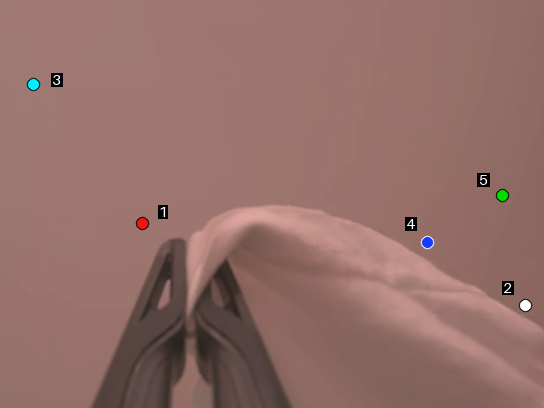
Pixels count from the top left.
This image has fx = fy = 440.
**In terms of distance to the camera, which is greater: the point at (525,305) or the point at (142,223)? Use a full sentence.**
Measured from the camera, the farther of the point at (525,305) and the point at (142,223) is the point at (525,305).

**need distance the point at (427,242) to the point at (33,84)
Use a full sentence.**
From the point at (427,242) to the point at (33,84) it is 45.1 centimetres.

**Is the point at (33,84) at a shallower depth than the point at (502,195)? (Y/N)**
Y.

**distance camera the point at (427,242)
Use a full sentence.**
From the lens, the point at (427,242) is about 51.4 centimetres away.

